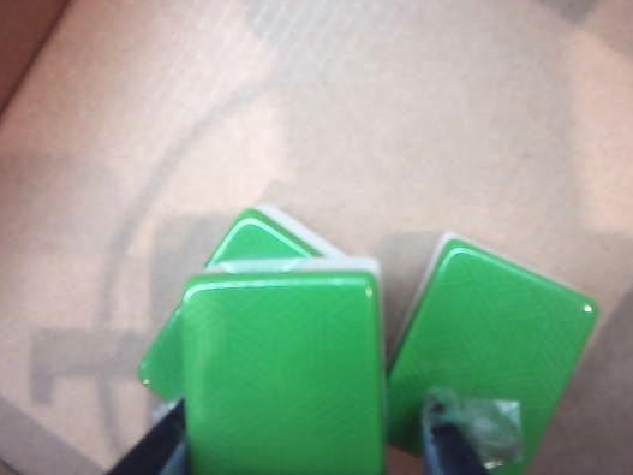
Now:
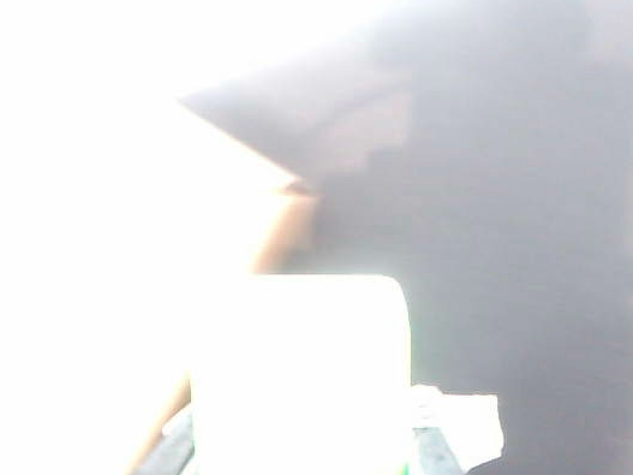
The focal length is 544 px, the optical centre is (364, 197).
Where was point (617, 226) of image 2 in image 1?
out of view
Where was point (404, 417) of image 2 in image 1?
moved
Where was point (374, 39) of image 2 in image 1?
out of view
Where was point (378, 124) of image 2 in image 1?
out of view
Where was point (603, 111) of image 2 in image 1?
out of view
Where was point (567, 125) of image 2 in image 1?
out of view
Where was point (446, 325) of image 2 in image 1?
out of view
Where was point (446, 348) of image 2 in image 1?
out of view
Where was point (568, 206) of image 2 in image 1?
out of view
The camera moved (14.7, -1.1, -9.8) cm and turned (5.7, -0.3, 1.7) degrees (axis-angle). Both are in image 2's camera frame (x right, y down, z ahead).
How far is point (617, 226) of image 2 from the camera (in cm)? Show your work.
In image 1: out of view, so can't triangulate
Estimated depth ≈ 21.3 cm
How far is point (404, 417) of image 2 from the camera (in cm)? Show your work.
In image 1: it moved, so can't triangulate
Estimated depth ≈ 8.0 cm
